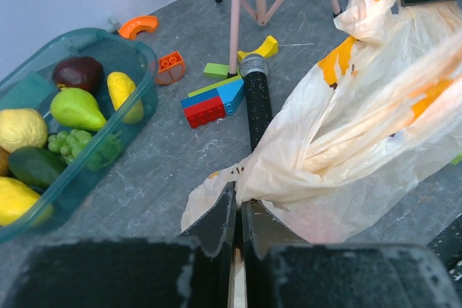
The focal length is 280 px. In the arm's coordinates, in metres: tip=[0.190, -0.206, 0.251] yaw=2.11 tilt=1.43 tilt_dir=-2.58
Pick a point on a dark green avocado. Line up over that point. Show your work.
Dark green avocado: at (36, 165)
Where the gripper would land: (264, 266)
Error right in the picture ≈ -0.329 m
Error up in the picture ≈ 0.137 m
Picture right, in the arm's axes = (cos(yaw), sin(yaw)) = (cos(2.11), sin(2.11)) = (-0.513, 0.858)
Picture up, in the arm's axes = (-sin(yaw), cos(yaw)) = (-0.858, -0.513)
Move = error right × picture right + error up × picture up = -0.329 × (-0.513, 0.858) + 0.137 × (-0.858, -0.513) = (0.051, -0.353) m
Goal = tip + move = (0.190, -0.206) + (0.051, -0.353) = (0.241, -0.559) m
Length of the move = √(0.051² + (-0.353)²) = 0.357 m
Already lined up (within 0.02 m)? 0.357 ≥ 0.02, so no
